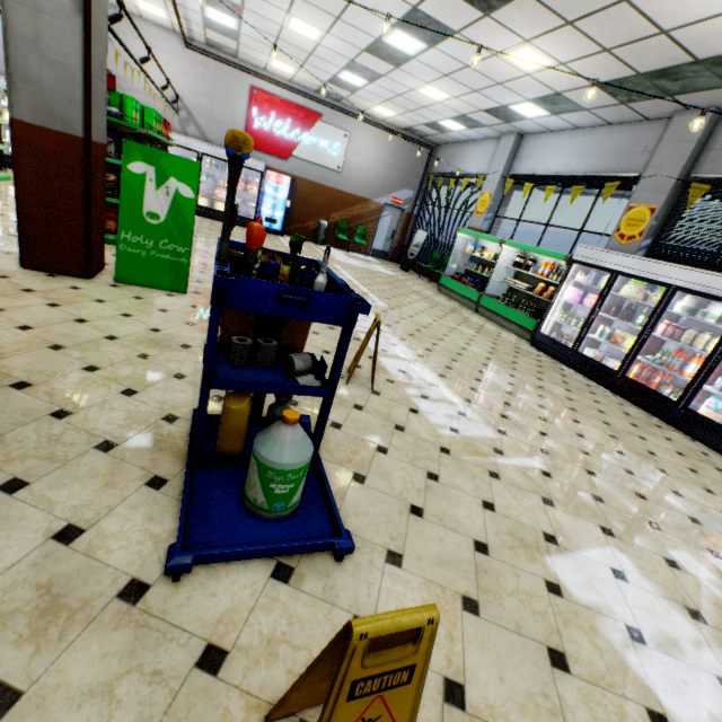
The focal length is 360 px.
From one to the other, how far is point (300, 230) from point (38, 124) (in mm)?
11392

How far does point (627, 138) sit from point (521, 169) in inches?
119

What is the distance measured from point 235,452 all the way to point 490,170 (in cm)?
1240

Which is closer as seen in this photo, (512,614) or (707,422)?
(512,614)

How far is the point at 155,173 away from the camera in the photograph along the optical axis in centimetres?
448

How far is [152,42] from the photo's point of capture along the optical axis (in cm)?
1096

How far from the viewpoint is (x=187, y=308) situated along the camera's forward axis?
4.54 metres

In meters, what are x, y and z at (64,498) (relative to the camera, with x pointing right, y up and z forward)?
(-1.48, -0.68, 1.80)

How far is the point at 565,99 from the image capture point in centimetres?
775

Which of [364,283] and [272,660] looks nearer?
[272,660]

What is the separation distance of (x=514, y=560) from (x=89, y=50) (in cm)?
588

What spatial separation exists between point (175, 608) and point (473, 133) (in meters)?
14.3

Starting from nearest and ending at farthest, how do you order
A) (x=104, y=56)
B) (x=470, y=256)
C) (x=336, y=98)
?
(x=104, y=56), (x=470, y=256), (x=336, y=98)

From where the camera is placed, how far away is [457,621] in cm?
179

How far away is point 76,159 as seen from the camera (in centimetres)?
396

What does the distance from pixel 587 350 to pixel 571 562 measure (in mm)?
5890

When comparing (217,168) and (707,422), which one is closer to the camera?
(707,422)

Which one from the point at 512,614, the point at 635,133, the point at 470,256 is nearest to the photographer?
the point at 512,614

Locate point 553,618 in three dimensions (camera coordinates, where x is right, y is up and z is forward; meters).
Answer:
(1.04, -1.39, 1.95)

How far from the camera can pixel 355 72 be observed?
984 cm

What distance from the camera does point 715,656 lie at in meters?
2.02

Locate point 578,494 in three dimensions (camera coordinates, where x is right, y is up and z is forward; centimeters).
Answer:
(188, -116, 313)

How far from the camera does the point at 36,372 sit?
261 centimetres
